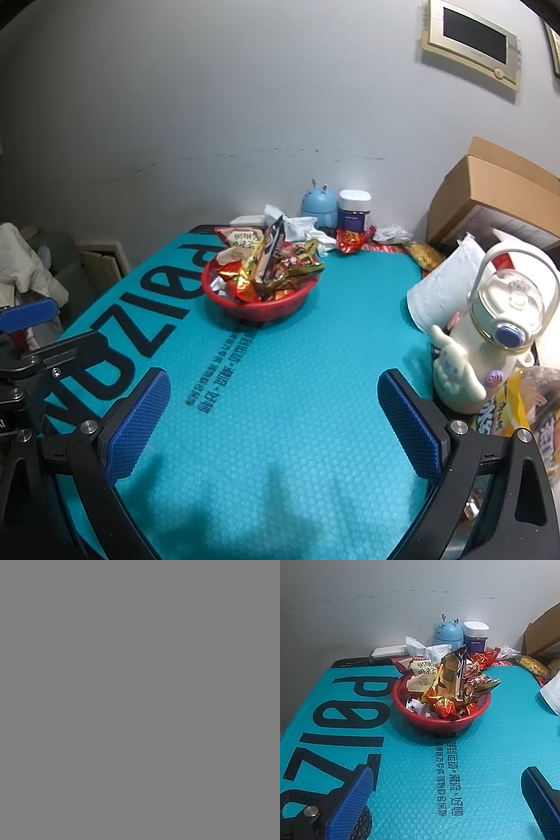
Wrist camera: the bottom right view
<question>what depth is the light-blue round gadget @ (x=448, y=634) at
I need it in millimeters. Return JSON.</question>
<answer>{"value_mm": 553}</answer>
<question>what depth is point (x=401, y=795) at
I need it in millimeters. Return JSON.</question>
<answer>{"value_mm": 282}</answer>
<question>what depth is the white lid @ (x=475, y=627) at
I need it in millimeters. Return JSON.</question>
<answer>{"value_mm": 552}</answer>
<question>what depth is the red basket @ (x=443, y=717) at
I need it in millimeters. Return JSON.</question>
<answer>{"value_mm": 330}</answer>
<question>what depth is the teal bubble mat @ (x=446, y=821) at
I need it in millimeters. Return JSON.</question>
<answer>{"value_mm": 245}</answer>
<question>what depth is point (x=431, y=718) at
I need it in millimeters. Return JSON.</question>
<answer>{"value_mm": 321}</answer>
